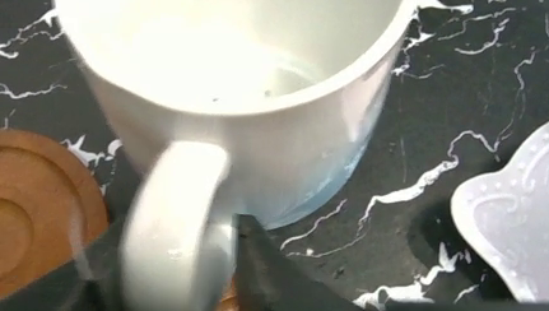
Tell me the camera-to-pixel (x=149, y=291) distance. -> About 10.2 cm.
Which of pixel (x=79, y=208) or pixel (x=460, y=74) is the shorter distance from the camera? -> Pixel (x=79, y=208).
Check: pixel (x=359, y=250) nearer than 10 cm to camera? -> No.
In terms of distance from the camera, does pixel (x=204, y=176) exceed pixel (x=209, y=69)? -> No.
